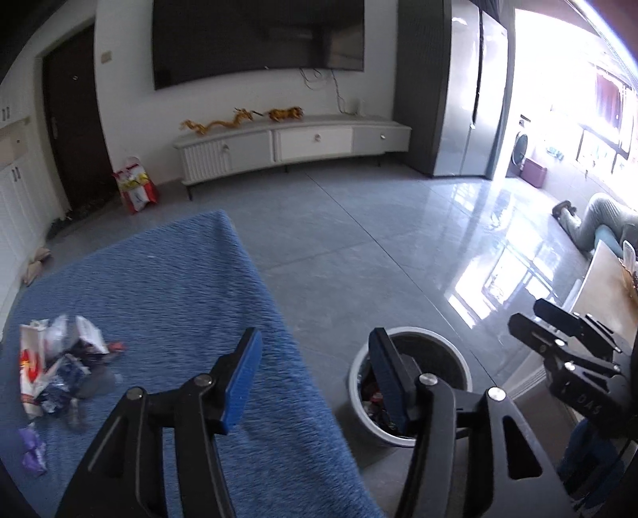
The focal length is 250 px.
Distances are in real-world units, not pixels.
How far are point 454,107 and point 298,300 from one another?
5.958 ft

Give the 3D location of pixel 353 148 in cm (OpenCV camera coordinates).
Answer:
(29.0, -92.2, 168.6)

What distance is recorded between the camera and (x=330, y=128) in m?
1.522

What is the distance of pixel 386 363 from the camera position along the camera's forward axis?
3.41 inches

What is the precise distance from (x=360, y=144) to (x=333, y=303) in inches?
54.63

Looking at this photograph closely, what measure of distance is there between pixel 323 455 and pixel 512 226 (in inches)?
74.98

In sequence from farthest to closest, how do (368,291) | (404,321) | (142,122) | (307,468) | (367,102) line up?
(367,102)
(142,122)
(368,291)
(404,321)
(307,468)

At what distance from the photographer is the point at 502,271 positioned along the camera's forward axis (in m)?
0.975

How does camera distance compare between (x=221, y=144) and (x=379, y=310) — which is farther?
(x=221, y=144)

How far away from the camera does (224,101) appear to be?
131.9 centimetres

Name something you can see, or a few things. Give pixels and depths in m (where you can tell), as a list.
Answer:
- purple scrap (33, 454)
- table (168, 287): 0.278 m

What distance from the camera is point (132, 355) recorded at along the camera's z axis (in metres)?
0.205

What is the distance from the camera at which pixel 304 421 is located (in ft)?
0.566

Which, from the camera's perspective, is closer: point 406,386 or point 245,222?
point 406,386

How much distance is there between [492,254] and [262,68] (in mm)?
1877

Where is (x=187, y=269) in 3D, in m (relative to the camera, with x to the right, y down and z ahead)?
(-0.173, 0.000, 0.302)

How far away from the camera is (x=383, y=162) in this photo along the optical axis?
1.978 m

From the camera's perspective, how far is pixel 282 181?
64.13 inches
